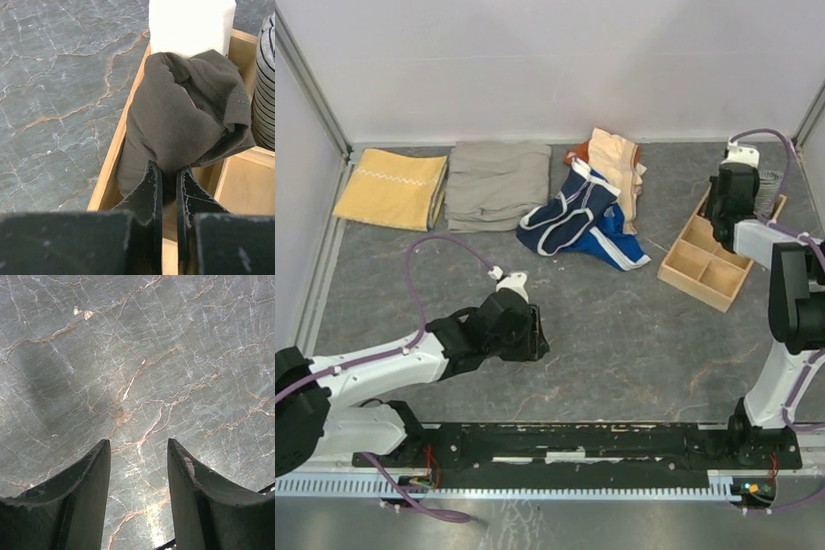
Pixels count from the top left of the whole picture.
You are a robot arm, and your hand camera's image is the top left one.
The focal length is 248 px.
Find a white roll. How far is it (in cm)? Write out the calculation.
Pixel: (194, 23)
Endpoints: (149, 29), (231, 29)
Apparent span = 231 − 149 = 82 px
True span ≈ 5.4 cm
Depth = focal length × true span ÷ apparent span = 248 × 5.4 ÷ 82 = 16.3 cm
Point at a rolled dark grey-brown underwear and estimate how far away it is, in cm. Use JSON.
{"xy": [185, 109], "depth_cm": 12.3}
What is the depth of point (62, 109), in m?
0.218
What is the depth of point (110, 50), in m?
0.228
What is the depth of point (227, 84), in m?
0.133
